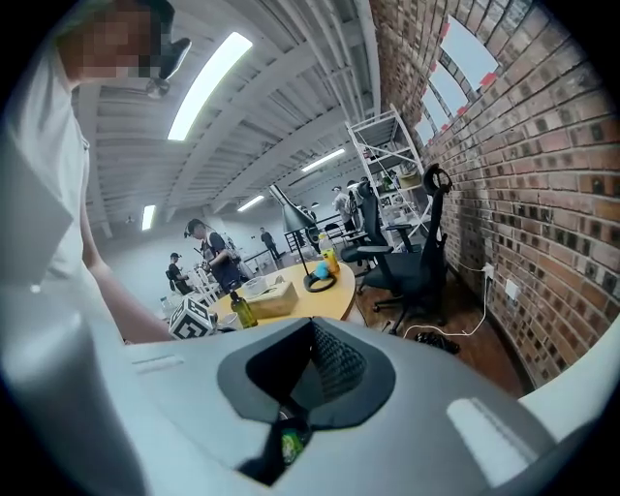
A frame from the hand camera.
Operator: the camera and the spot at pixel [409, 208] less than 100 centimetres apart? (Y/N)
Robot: N
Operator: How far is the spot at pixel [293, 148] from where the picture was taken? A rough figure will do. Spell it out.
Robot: Three hundred one centimetres
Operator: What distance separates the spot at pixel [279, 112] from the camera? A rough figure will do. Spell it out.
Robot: Two hundred nine centimetres
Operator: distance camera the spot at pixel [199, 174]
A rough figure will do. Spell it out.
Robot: Two hundred seventy-eight centimetres
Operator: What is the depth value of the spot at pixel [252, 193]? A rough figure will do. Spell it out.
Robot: Four hundred seventy centimetres
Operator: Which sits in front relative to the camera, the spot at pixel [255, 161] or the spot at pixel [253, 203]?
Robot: The spot at pixel [255, 161]
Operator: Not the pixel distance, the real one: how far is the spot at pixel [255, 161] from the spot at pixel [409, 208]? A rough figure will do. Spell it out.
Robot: Three hundred seventy-three centimetres
